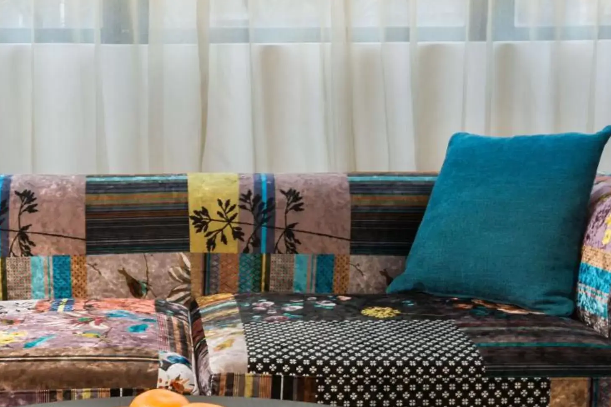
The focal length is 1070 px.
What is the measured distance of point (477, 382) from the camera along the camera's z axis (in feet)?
6.34

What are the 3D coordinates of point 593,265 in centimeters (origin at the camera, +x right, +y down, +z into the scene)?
(60, 13, 231)

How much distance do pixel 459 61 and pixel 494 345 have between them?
1401mm

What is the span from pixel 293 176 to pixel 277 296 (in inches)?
14.1

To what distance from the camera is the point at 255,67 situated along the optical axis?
123 inches

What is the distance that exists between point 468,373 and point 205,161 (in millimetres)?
1425

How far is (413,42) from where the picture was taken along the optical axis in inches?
124

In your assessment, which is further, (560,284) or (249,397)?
(560,284)

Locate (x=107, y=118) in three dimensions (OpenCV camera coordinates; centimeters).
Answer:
(-58, -25, 310)

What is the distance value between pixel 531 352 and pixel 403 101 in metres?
1.35

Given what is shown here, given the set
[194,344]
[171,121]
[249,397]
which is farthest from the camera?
[171,121]

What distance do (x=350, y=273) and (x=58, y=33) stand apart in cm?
115

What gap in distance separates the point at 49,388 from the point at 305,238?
954mm

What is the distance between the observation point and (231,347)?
6.57 feet

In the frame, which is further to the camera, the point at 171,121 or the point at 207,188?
the point at 171,121

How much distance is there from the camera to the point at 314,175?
8.93ft

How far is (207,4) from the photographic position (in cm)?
308

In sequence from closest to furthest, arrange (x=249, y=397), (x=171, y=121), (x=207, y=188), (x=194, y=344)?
(x=249, y=397) → (x=194, y=344) → (x=207, y=188) → (x=171, y=121)

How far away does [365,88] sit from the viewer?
10.5 feet

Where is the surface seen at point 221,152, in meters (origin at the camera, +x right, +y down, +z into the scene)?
(-0.25, -0.15, 3.17)

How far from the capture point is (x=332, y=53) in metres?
3.14

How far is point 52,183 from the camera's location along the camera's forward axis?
2565mm
